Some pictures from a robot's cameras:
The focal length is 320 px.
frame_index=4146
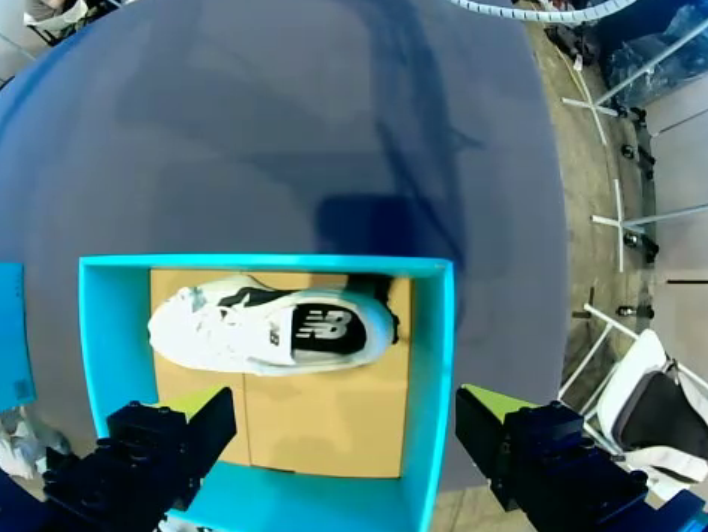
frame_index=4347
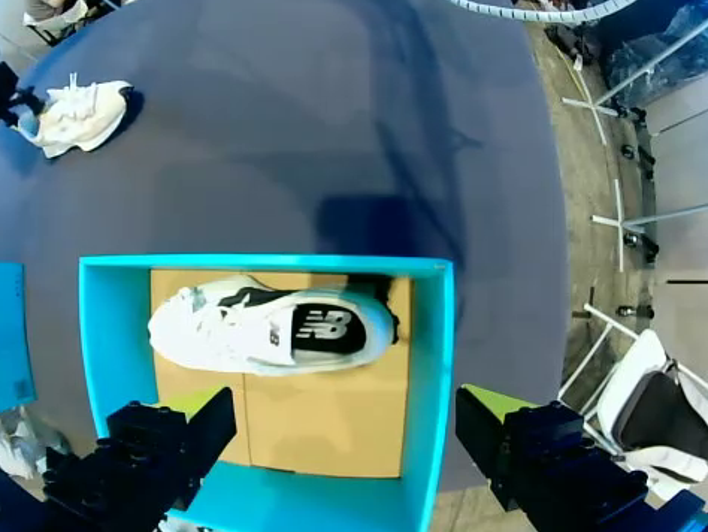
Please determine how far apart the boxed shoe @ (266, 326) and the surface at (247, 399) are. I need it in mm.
I'd say 167mm.
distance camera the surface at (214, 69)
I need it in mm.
Around 398mm.
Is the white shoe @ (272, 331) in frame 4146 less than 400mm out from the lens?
yes
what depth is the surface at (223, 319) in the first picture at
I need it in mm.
The surface at (223, 319) in the first picture sits about 297mm away.
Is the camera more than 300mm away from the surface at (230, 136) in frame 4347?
yes
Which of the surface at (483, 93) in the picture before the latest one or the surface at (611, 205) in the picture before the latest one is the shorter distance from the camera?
The surface at (483, 93) in the picture before the latest one is in front.
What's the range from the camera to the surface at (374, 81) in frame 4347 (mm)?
The surface at (374, 81) in frame 4347 sits about 395mm away.
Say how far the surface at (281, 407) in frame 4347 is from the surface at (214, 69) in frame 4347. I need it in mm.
About 514mm.
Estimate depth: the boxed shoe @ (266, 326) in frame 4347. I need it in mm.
I'd say 276mm.
